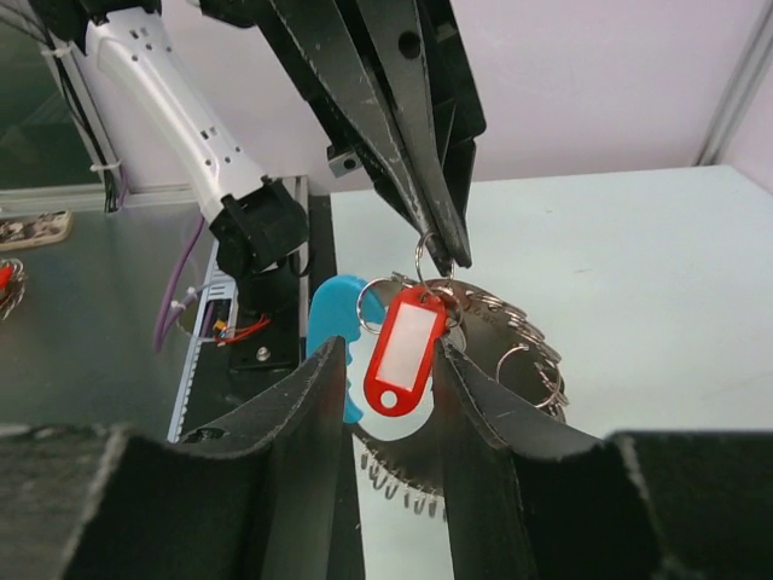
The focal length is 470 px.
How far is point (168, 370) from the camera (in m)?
0.484
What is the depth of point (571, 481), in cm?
4.2
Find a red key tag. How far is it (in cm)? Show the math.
Location: (414, 323)
Endpoints: (383, 415), (426, 289)
Apparent span = sqrt((426 - 383)^2 + (415 - 289)^2) = 133 px
Physical span: about 4.7 cm
Depth = focal length * physical span / apparent span = 470 * 4.7 / 133 = 16.6 cm
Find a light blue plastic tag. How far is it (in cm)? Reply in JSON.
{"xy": [333, 302], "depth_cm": 20.9}
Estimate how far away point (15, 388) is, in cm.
46.8
